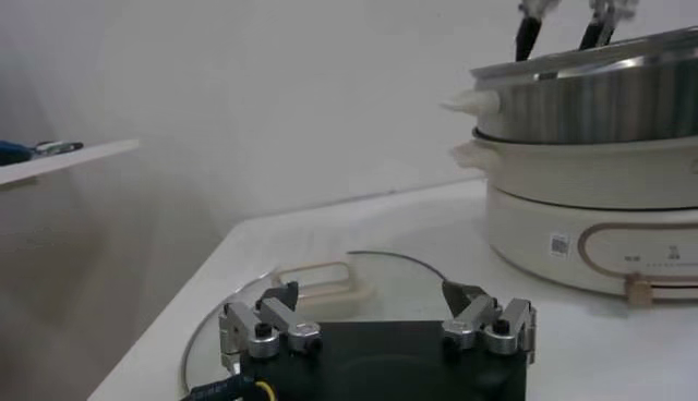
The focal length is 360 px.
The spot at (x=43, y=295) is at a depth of 87.0 centimetres.
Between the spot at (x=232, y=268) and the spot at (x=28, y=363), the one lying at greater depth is the spot at (x=28, y=363).
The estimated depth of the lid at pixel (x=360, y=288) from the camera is 37.4 centimetres.
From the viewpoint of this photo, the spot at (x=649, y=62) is 25.5 centimetres away.
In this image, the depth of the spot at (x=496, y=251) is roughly 45.4 centimetres.
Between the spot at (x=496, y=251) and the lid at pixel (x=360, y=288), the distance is 19.4 centimetres.
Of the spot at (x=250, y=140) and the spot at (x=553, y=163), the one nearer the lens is the spot at (x=553, y=163).
